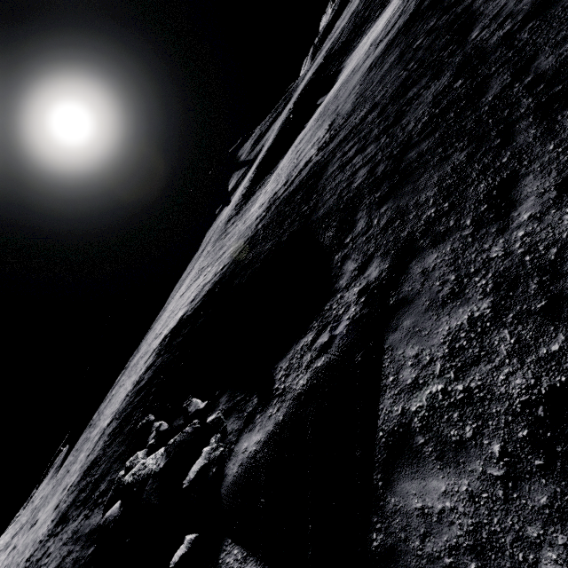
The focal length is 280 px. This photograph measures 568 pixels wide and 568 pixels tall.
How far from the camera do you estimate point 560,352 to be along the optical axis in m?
3.63

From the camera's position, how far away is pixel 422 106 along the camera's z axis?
30.9 feet

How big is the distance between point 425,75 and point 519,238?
9040 mm

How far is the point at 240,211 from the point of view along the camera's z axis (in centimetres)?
2691

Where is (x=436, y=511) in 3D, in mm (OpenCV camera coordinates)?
(2012, 3009, 3754)

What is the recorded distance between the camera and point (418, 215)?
22.9ft

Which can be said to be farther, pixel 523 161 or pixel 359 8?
pixel 359 8

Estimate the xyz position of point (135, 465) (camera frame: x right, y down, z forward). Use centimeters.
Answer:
(-489, 597, 934)

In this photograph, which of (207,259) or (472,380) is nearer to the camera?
(472,380)

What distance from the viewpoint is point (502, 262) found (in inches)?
189

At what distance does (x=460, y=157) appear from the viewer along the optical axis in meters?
6.83

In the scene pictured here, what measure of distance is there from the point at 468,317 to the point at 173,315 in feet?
63.1

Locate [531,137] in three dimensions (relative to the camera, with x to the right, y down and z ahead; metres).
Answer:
(4.90, -2.91, 5.62)

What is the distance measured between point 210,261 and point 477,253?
787 inches

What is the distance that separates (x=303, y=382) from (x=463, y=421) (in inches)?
135

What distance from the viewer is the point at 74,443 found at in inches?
2694

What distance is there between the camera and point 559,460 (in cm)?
316

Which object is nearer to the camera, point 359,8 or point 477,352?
point 477,352

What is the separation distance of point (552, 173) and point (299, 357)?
6323mm

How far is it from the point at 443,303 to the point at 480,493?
289 centimetres

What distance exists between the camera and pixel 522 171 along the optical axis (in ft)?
17.7

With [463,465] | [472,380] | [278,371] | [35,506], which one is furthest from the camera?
[35,506]

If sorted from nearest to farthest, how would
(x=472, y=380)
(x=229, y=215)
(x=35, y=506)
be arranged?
(x=472, y=380) → (x=229, y=215) → (x=35, y=506)
